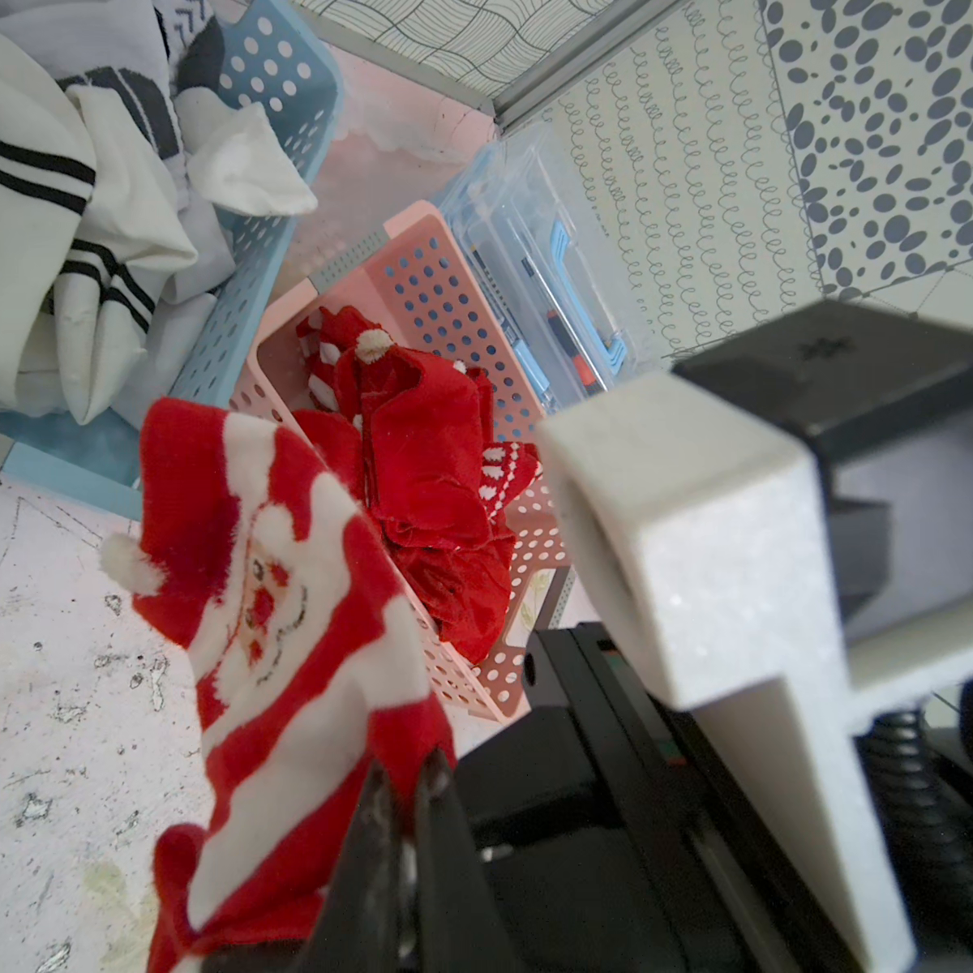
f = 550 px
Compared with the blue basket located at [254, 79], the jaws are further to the right in the image.
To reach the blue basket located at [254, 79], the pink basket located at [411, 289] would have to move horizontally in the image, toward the left.
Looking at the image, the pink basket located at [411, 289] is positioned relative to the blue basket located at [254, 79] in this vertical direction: down.
